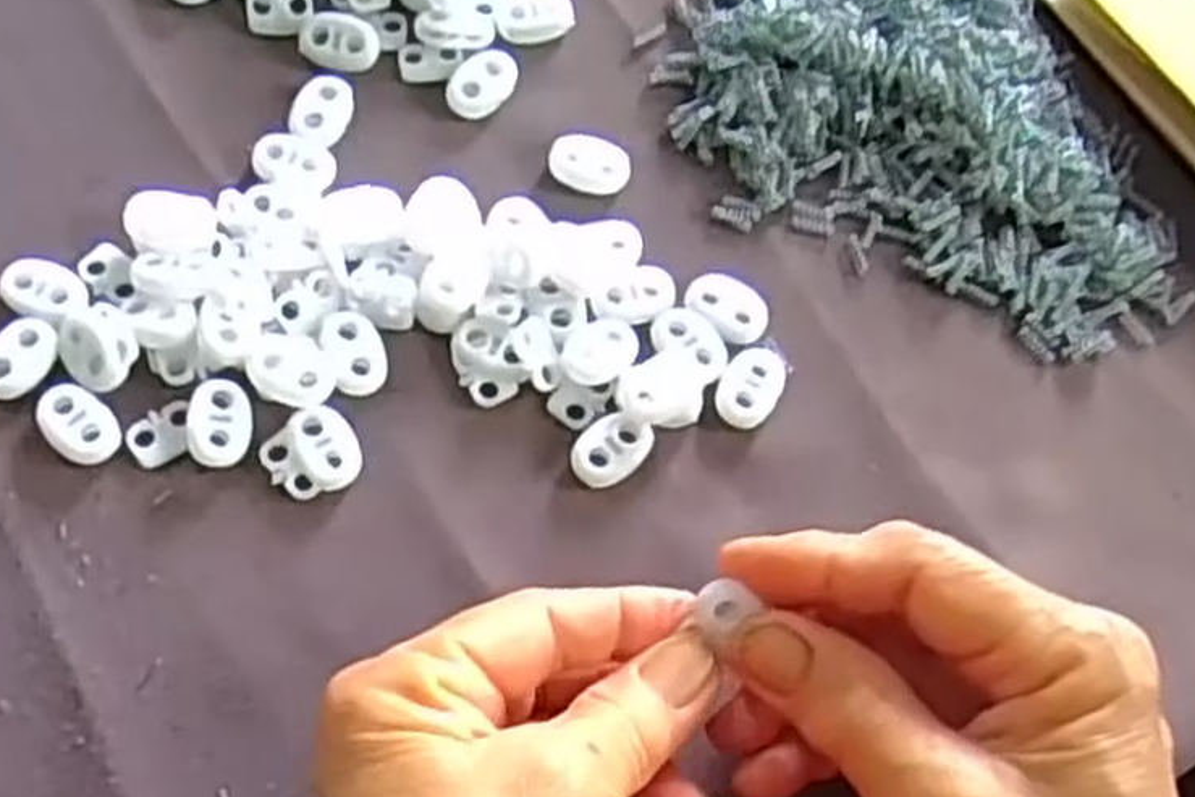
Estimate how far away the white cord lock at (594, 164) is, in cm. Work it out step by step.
Edges: (547, 164), (631, 164)
Physical span ~ 2.3 cm
Apparent span = 631 - 547 = 84 px
Focal length ~ 1290 px
Distance = focal length * physical span / apparent span = 1290 * 2.3 / 84 = 35.3 cm
